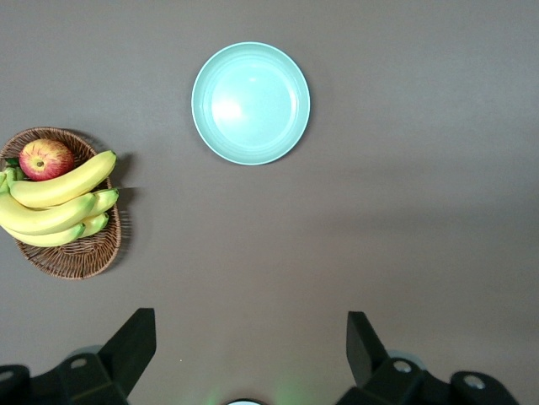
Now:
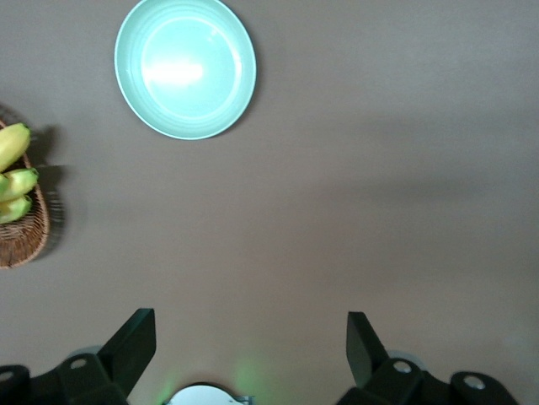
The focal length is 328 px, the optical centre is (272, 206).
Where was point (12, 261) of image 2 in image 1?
[84, 272]
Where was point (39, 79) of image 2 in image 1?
[124, 115]
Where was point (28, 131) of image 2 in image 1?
[115, 156]
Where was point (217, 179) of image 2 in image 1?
[271, 200]
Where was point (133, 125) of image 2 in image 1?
[200, 153]
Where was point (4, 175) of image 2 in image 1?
[93, 193]
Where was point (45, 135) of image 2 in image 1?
[124, 161]
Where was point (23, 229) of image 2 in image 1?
[95, 244]
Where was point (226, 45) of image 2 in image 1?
[285, 86]
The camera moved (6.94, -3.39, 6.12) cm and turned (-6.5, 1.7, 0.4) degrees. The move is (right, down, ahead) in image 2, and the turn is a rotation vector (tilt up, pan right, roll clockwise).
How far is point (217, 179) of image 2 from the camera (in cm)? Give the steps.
Same point in image 1: (271, 200)
Lens distortion: small
Corrected for the turn = (271, 200) rotated by (6.5, -1.7, -0.4) degrees = (261, 163)
Shift in x = 261 - 217 = 44 px
Pixels from centre = 261 - 272 = -11 px
Depth = (focal length * move right - pixels from centre * move ahead) / shift = (328 * 6.94 - (-11) * 6.12) / 44 = (2276.32 - (-67.32)) / 44 = 2343.64 / 44 = 53.3 cm
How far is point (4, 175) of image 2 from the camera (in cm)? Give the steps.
Same point in image 1: (93, 193)
Lens distortion: small
Corrected for the turn = (93, 193) rotated by (6.5, -1.7, -0.4) degrees = (78, 156)
Shift in x = 78 - 4 = 74 px
Pixels from centre = 78 - 272 = -194 px
Depth = (focal length * move right - pixels from centre * move ahead) / shift = (328 * 6.94 - (-194) * 6.12) / 74 = (2276.32 - (-1187.28)) / 74 = 3463.6 / 74 = 46.8 cm
